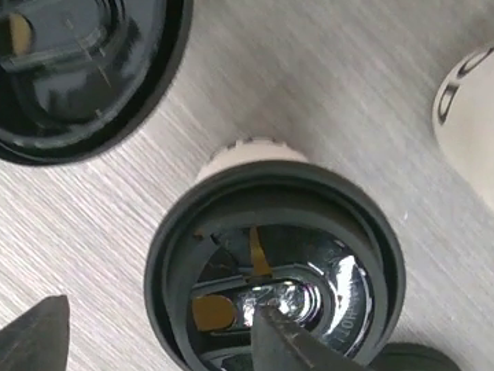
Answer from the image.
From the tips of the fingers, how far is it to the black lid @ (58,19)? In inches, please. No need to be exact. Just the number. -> 4
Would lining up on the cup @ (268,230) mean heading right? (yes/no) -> yes
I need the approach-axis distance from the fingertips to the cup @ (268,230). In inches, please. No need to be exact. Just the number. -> 1
